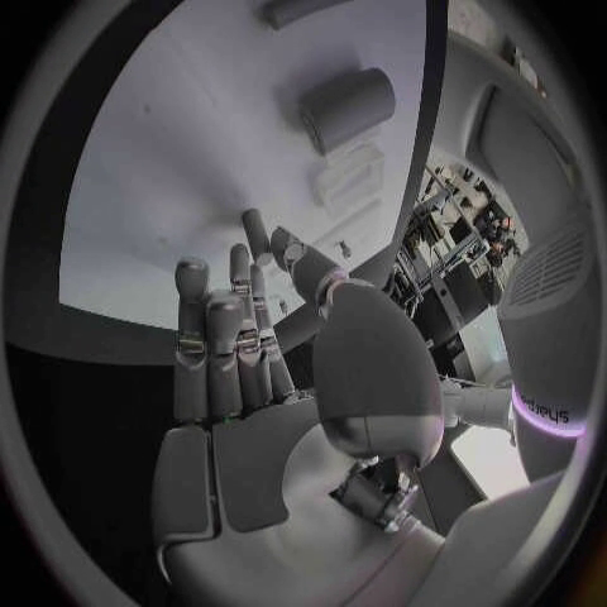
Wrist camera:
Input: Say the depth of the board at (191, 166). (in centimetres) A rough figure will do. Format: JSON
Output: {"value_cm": 9}
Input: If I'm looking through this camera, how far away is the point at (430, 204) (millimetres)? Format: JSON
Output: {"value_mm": 962}
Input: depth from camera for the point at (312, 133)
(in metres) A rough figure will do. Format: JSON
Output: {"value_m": 0.09}
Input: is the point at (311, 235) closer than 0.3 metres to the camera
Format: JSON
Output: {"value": true}
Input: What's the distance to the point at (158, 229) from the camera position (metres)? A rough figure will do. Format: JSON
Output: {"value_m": 0.11}
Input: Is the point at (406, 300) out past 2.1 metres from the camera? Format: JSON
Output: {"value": false}
